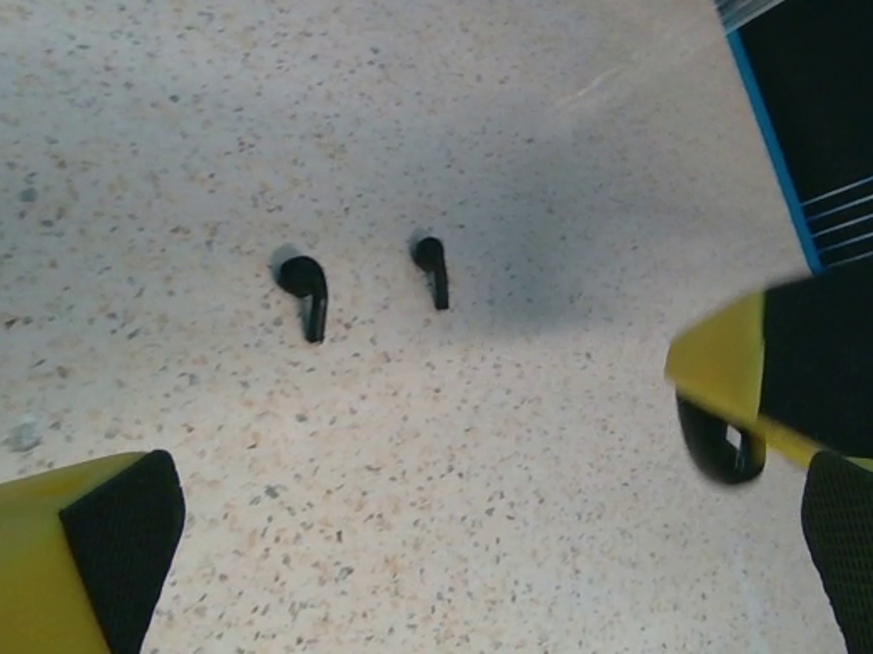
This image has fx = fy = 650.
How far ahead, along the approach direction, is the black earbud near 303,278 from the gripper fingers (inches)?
Something like 5.5 inches.
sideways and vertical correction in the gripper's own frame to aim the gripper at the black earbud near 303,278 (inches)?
The in-plane displacement from the gripper axis to the black earbud near 303,278 amounts to 2.7 inches to the left and 1.7 inches down.
